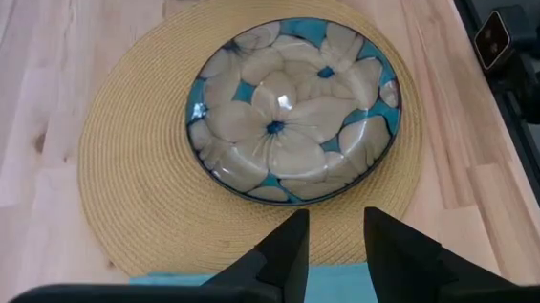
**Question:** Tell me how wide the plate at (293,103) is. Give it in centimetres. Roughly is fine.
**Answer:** 21 centimetres

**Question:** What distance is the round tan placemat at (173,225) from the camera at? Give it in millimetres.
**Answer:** 299 millimetres

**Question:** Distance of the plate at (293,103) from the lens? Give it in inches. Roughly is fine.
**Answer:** 13 inches

